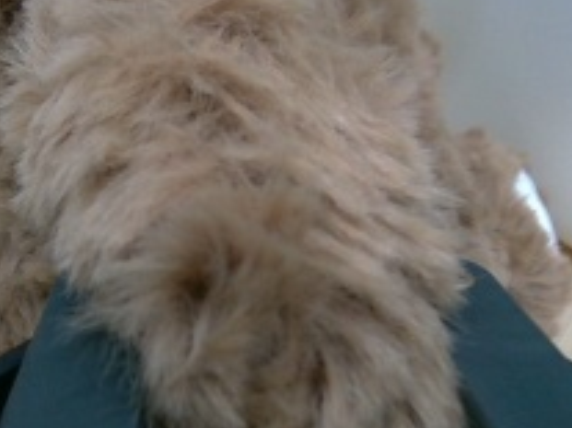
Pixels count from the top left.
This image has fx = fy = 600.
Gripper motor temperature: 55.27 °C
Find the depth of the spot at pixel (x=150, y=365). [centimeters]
about 6.3cm
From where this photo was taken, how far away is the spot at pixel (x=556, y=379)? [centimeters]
about 6.8cm
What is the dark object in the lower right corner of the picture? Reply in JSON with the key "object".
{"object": "gripper finger"}
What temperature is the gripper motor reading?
The gripper motor is reading 55.27 °C.
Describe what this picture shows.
A close-up of something covered in fluffy light-brown fur, with dark blue-grey gripper fingers at the lower left and lower right and a pale surface behind it at the upper right.
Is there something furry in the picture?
Yes, there is something furry in the picture.
